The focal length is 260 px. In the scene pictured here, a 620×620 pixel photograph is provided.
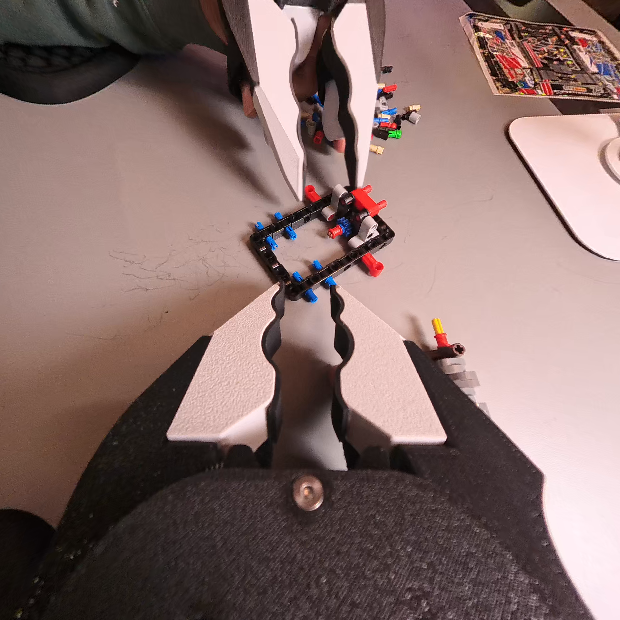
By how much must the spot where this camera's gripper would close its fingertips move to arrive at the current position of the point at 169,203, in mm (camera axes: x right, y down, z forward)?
(-106, -66, 42)

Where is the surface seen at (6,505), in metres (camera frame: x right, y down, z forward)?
(-0.141, 0.091, 0.121)

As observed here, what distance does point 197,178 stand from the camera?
206 millimetres

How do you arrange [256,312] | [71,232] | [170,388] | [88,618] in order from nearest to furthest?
1. [88,618]
2. [170,388]
3. [256,312]
4. [71,232]

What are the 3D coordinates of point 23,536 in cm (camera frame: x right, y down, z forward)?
(-12.1, 9.6, 11.0)

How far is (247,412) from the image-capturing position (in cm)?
6.8

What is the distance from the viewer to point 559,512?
0.135 m

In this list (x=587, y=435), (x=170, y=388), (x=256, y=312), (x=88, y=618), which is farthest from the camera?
(x=587, y=435)

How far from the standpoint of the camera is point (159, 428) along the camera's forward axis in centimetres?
6.4

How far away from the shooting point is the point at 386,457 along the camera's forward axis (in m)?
0.058

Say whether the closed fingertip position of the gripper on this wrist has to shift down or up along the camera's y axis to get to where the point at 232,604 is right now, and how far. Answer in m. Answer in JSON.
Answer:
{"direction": "down", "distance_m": 0.057}

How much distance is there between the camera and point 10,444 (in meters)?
0.130

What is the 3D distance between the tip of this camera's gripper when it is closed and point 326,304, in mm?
25

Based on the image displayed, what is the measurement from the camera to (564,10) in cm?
37.3

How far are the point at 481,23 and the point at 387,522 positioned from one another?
1.754ft

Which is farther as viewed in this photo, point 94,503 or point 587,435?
point 587,435

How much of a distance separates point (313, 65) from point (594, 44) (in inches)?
16.91

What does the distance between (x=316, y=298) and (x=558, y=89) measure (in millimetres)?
384

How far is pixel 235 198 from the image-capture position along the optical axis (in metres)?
0.201

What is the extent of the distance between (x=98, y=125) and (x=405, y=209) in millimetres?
266

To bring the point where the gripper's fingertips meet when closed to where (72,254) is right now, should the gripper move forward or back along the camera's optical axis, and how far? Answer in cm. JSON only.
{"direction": "forward", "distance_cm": 2.0}

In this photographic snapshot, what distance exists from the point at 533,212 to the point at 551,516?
8.40 inches

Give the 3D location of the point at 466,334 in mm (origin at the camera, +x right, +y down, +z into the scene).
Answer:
(103, 16, 171)

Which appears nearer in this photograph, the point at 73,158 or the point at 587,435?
the point at 587,435

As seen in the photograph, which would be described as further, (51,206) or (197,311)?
(51,206)

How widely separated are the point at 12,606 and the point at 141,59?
400mm

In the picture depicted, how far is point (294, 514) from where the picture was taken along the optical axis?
0.047 m
